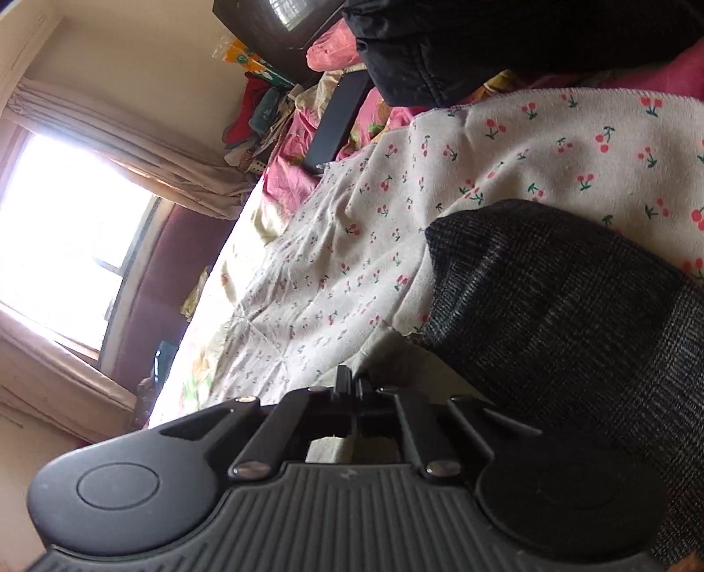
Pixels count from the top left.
Input: i need the depth for the spot at pixel <598, 343>
Output: Its depth is about 11.1 centimetres.
Input: Can you see the black jacket? True or false?
Output: True.
Input: Locate a folded dark grey garment with one point.
Output: <549, 308>
